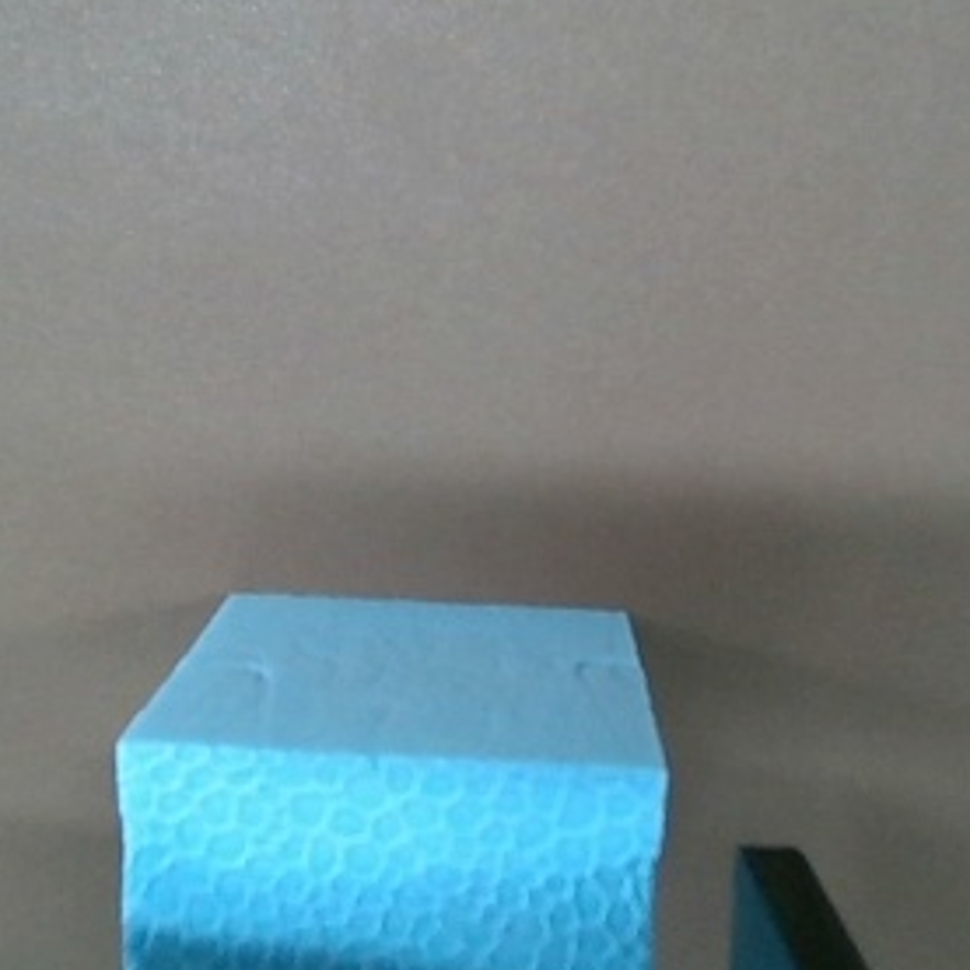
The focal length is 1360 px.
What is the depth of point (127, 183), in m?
0.196
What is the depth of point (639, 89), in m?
0.191
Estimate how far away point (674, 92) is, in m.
0.191
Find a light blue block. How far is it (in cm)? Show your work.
Location: (393, 803)
Edges: (124, 905), (649, 905)
Span in pixels = 649 - 124 = 525 px
Real span ~ 5.4 cm
Distance from the camera = focal length * real span / span in pixels = 1360 * 5.4 / 525 = 14.0 cm
